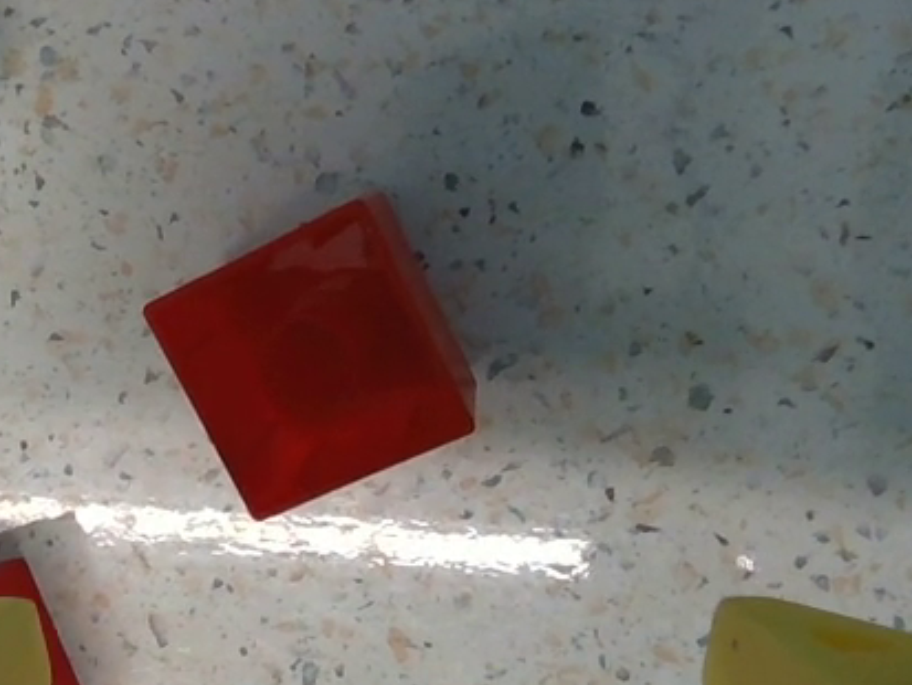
Operator: how do i move the hand so it points straight at the small red brick located at x=310, y=352, left/right and up/down
Robot: 8 millimeters to the left, 21 millimeters up
